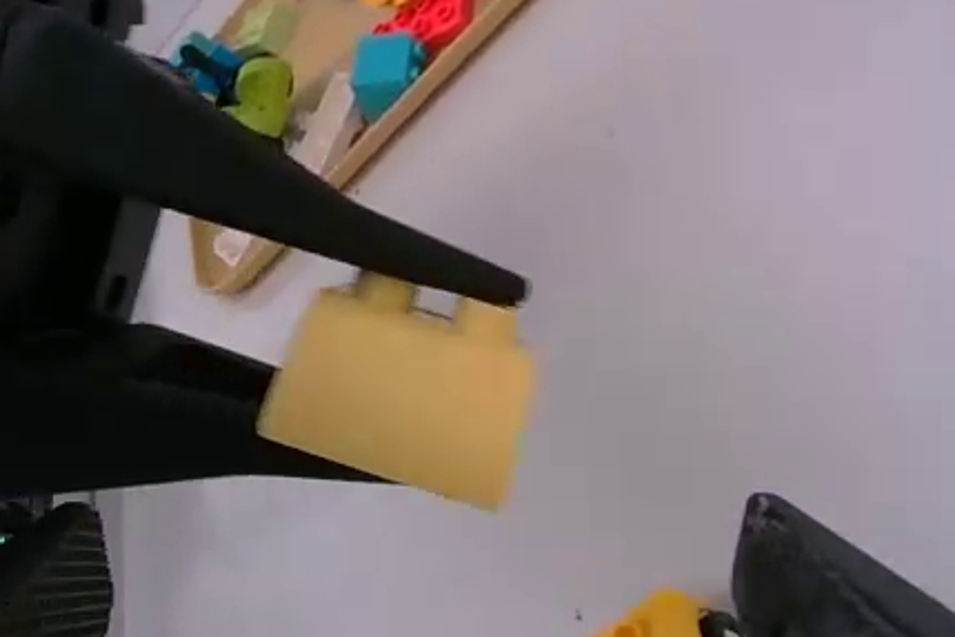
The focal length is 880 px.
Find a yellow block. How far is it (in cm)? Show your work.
Pixel: (400, 393)
Edges: (290, 353), (524, 415)
Span in pixels = √((524 - 290)² + (415 - 353)²) = 242 px
Real span ≈ 3.2 cm
Depth = focal length · real span / span in pixels = 880 · 3.2 / 242 = 11.6 cm
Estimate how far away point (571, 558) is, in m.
0.261
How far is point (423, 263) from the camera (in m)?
0.125
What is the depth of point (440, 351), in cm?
11.7
